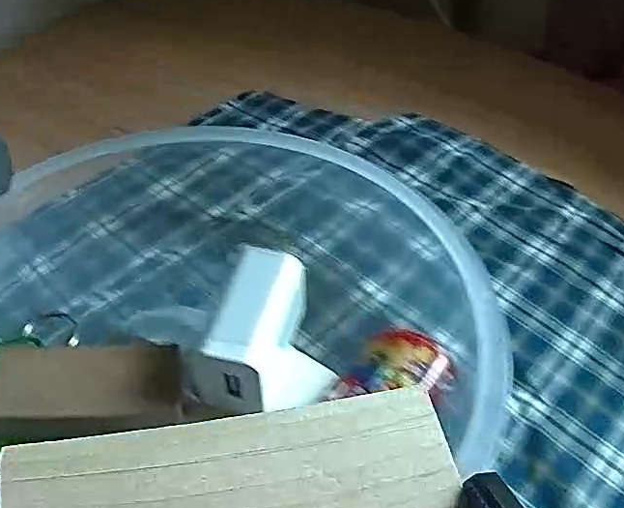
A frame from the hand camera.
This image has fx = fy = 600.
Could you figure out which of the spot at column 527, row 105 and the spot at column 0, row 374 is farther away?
Looks like the spot at column 527, row 105.
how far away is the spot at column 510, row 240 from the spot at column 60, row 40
Around 41.4 cm, point to point.
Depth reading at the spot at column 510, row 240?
That's 26.6 cm.
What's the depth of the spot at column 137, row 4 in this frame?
That's 52.2 cm.
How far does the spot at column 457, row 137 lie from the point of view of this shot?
About 33.2 cm from the camera.
